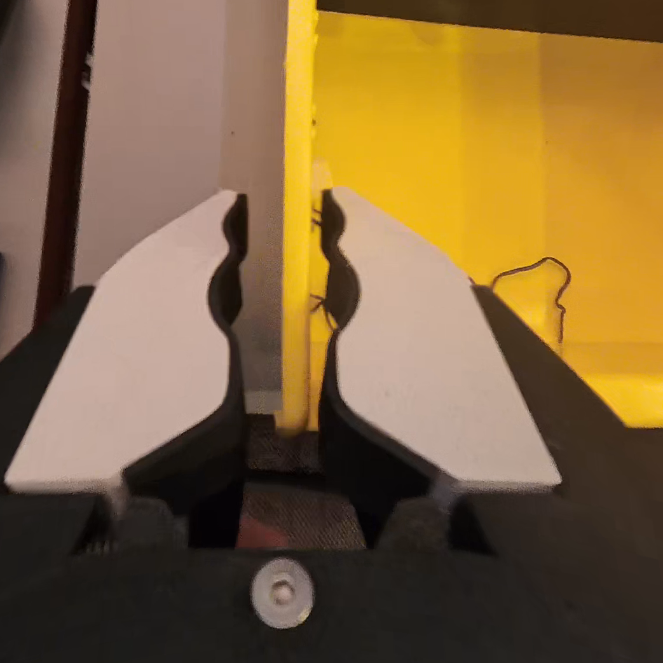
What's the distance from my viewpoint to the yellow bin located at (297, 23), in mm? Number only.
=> 98
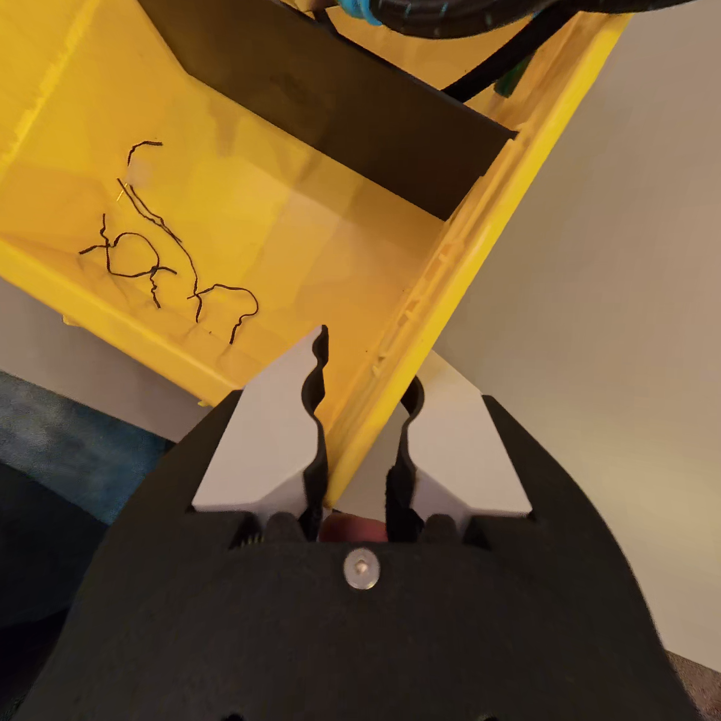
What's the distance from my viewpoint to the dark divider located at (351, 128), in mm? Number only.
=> 146
